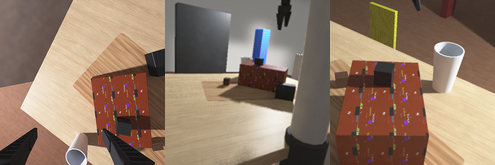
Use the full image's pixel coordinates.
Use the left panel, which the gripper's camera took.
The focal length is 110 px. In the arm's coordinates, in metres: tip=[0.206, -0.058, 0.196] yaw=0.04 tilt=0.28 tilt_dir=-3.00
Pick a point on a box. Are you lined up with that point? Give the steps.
Box: at (123, 104)
Where the gripper would land: (89, 93)
Error right in the picture ≈ 0.101 m
Error up in the picture ≈ -0.005 m
Picture right, in the arm's axes = (cos(yaw), sin(yaw)) = (cos(0.04), sin(0.04)) = (0.999, 0.040)
Picture up, in the arm's axes = (-sin(yaw), cos(yaw)) = (-0.040, 0.999)
Move = error right × picture right + error up × picture up = 0.101 × (0.999, 0.040) + (-0.005) × (-0.040, 0.999) = (0.101, -0.001) m
New position = tip + move = (0.206, -0.058) + (0.101, -0.001) = (0.307, -0.059) m
Length of the move = √(0.101² + (-0.001)²) = 0.101 m
Lined up (within 0.02 m)? 0.101 ≥ 0.02, so no
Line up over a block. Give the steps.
Block: at (123, 126)
Where the gripper would land: (89, 93)
Error right in the picture ≈ 0.098 m
Error up in the picture ≈ -0.052 m
Picture right, in the arm's axes = (cos(yaw), sin(yaw)) = (cos(0.04), sin(0.04)) = (0.999, 0.040)
Picture up, in the arm's axes = (-sin(yaw), cos(yaw)) = (-0.040, 0.999)
Move = error right × picture right + error up × picture up = 0.098 × (0.999, 0.040) + (-0.052) × (-0.040, 0.999) = (0.100, -0.048) m
New position = tip + move = (0.206, -0.058) + (0.100, -0.048) = (0.306, -0.106) m
Length of the move = √(0.100² + (-0.048)²) = 0.111 m
Lined up before moving (within 0.02 m)? 0.111 ≥ 0.02, so no
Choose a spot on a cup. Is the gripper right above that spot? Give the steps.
Cup: at (76, 154)
Where the gripper would land: (89, 93)
Error right in the picture ≈ -0.039 m
Error up in the picture ≈ -0.218 m
Picture right, in the arm's axes = (cos(yaw), sin(yaw)) = (cos(0.04), sin(0.04)) = (0.999, 0.040)
Picture up, in the arm's axes = (-sin(yaw), cos(yaw)) = (-0.040, 0.999)
Move = error right × picture right + error up × picture up = -0.039 × (0.999, 0.040) + (-0.218) × (-0.040, 0.999) = (-0.030, -0.219) m
New position = tip + move = (0.206, -0.058) + (-0.030, -0.219) = (0.176, -0.277) m
Length of the move = √((-0.030)² + (-0.219)²) = 0.221 m
Lined up (within 0.02 m)? 0.221 ≥ 0.02, so no
